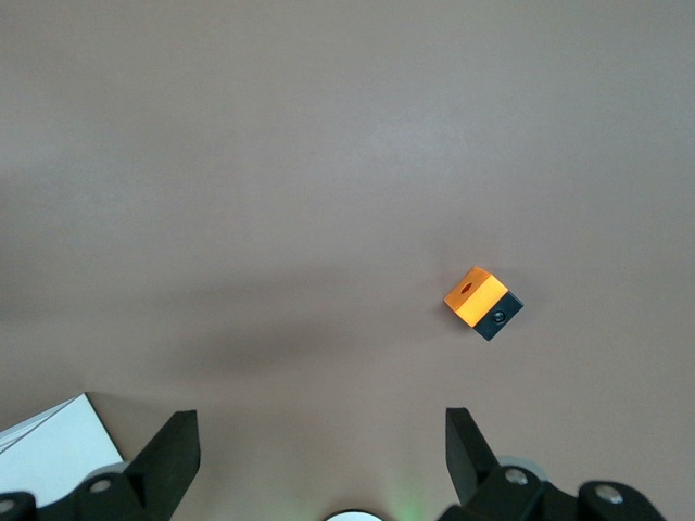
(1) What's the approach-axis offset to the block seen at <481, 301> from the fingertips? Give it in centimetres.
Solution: Still 39.8 centimetres.
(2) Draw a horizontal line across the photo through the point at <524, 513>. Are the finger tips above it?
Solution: Yes.
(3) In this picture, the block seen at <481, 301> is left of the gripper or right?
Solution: It's right for the block seen at <481, 301>.
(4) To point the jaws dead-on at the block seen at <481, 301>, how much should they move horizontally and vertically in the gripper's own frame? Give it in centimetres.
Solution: It's 19.1 centimetres right and 3.9 centimetres down.
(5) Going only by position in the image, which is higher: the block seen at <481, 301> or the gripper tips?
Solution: In the image, the block seen at <481, 301> appears higher than the gripper tips.
